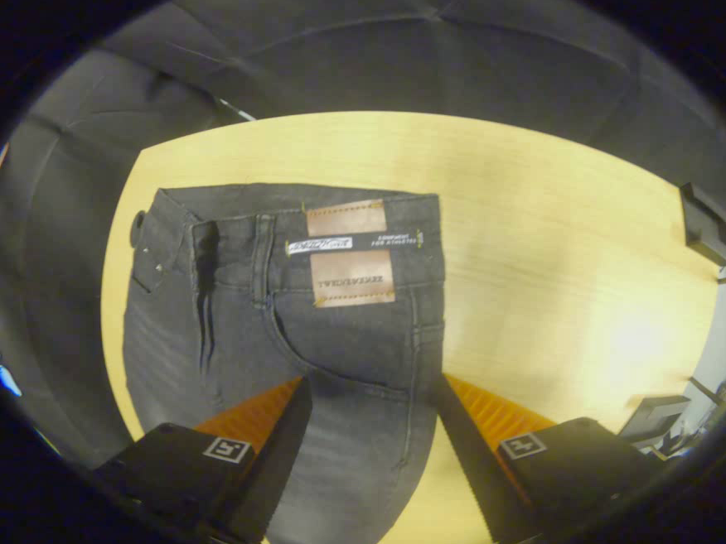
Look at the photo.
**depth of the pale wooden counter at (546, 244)
Answer in cm. Tell me briefly.**
From where the picture was taken, the pale wooden counter at (546, 244) is about 13.3cm away.

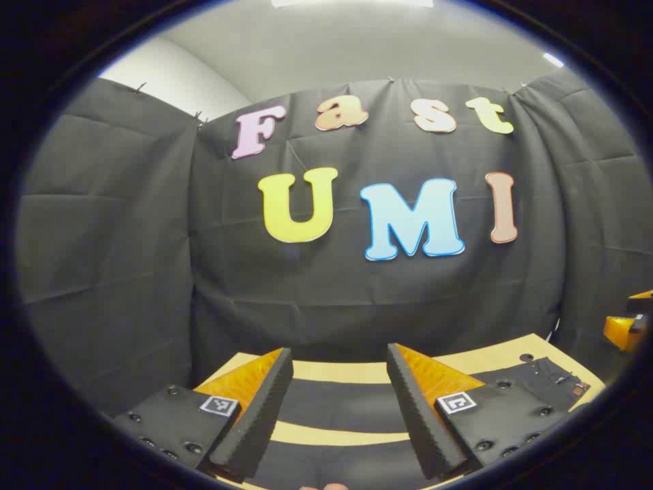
**depth of the legs at (338, 401)
Answer in cm. Tell me briefly.**
From where the picture was taken, the legs at (338, 401) is about 43.6cm away.

